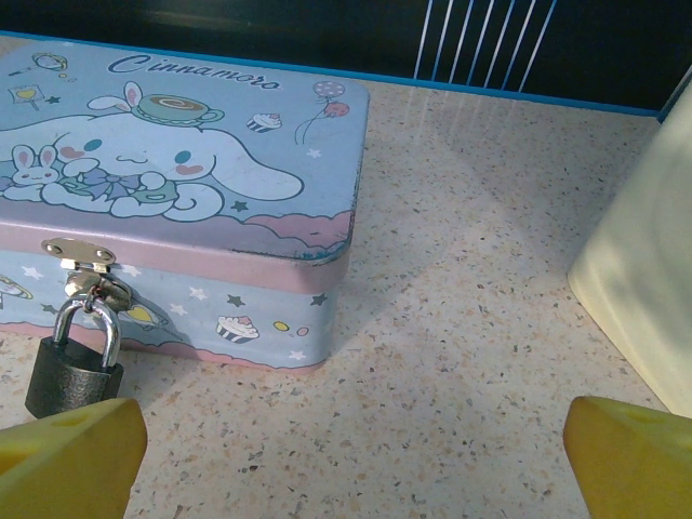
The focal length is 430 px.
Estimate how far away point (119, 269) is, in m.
0.142
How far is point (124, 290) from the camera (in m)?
0.149
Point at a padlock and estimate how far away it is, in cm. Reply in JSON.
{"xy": [72, 377], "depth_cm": 14.6}
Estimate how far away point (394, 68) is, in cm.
42.7
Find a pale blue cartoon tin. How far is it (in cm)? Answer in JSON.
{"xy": [212, 172], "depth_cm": 15.4}
